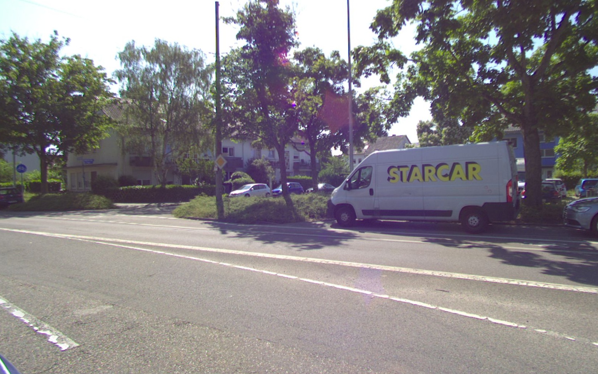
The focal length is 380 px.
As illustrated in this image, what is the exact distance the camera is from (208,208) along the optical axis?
57.6ft

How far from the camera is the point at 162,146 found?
31907 millimetres

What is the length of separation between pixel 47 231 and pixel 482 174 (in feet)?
46.7

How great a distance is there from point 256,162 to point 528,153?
33877 mm

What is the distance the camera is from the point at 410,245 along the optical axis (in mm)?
8764

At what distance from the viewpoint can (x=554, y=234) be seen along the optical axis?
397 inches

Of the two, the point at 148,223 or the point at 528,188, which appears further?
the point at 148,223

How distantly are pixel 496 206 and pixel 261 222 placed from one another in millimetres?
8172

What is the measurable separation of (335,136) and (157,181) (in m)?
16.3

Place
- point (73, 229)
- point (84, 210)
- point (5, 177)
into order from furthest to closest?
point (5, 177) > point (84, 210) > point (73, 229)

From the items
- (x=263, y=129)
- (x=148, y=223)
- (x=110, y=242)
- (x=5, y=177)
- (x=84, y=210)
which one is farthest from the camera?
(x=5, y=177)

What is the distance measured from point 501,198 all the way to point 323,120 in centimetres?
1604

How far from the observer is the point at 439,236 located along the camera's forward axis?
10.5m

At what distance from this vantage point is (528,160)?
12411 millimetres

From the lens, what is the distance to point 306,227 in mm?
13634

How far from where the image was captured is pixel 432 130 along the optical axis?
3542cm

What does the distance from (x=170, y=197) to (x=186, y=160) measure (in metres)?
5.60

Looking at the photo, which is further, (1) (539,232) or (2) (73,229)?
(2) (73,229)

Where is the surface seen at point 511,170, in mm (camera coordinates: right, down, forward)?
(5567, -430, 9872)

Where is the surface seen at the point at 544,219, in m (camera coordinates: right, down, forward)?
(7.55, 0.96, 11.60)

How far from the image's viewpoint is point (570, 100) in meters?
11.5

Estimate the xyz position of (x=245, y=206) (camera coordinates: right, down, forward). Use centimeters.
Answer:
(-238, 84, 1725)

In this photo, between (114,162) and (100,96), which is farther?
(114,162)
